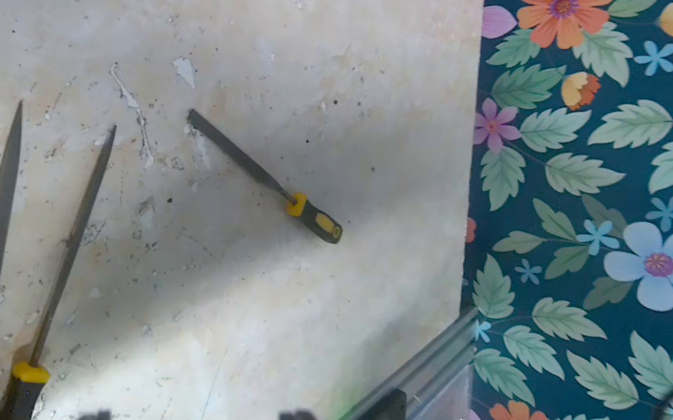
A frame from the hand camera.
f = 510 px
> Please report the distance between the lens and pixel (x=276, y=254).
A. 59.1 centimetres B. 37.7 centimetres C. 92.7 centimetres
B. 37.7 centimetres
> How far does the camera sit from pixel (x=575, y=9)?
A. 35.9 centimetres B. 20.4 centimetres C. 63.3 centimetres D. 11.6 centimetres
C. 63.3 centimetres
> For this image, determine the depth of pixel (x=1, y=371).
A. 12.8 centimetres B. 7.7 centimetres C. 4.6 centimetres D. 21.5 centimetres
D. 21.5 centimetres
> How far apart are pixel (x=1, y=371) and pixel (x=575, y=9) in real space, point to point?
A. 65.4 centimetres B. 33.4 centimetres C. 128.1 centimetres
A. 65.4 centimetres
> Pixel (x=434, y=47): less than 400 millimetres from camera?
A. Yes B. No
B. No
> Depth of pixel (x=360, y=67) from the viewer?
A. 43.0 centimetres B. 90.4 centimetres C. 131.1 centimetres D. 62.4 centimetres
A. 43.0 centimetres
